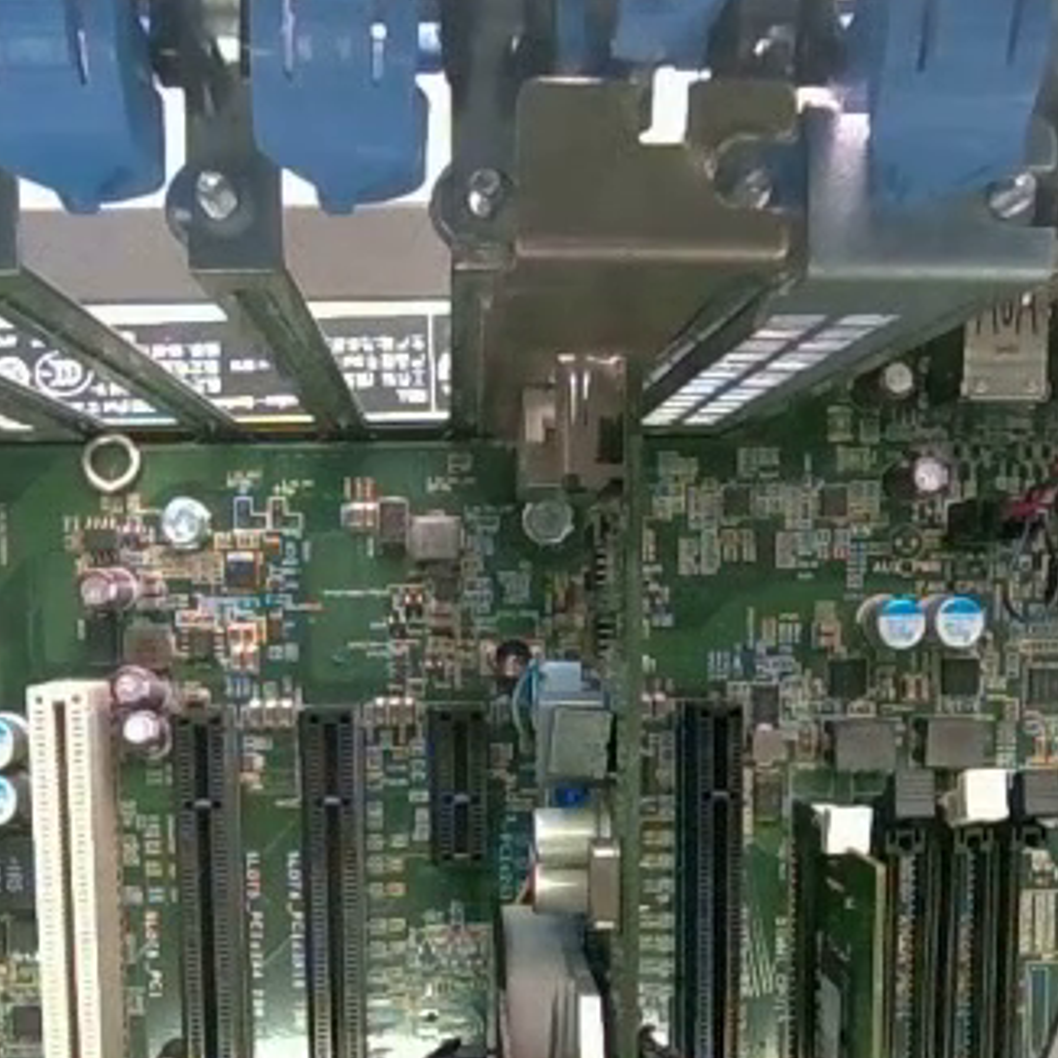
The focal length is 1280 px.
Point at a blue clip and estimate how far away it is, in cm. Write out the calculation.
Position in the image: (322, 66)
Edges: (252, 84), (418, 76)
Size in pixels = sqrt((418 - 252)**2 + (84 - 76)**2) = 166 px
Physical size ~ 1.1 cm
Distance from the camera = focal length * physical size / size in pixels = 1280 * 1.1 / 166 = 8.5 cm
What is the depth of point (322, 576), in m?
0.207
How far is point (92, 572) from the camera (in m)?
0.202
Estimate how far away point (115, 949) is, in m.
0.208
